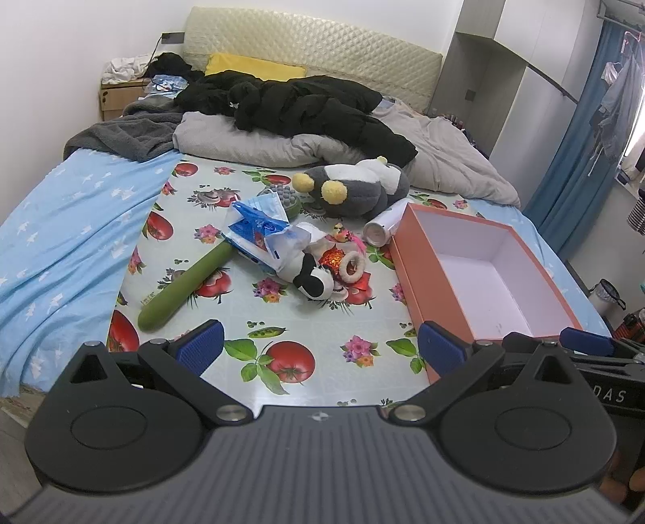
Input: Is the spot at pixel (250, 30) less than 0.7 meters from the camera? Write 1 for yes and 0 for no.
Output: 0
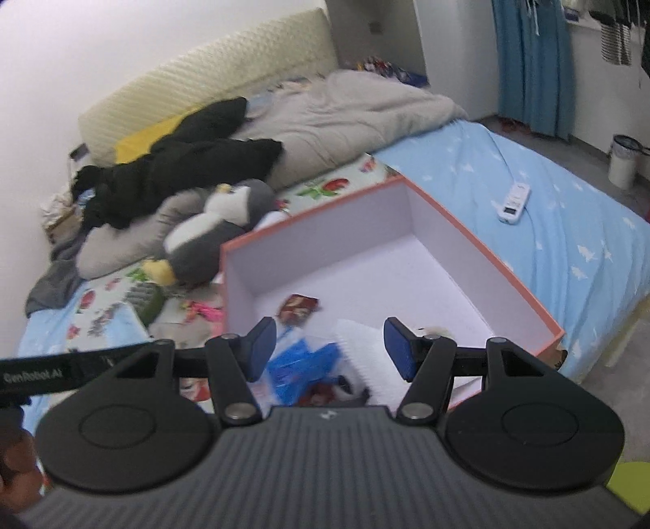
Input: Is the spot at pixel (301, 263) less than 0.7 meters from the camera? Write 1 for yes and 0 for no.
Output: 1
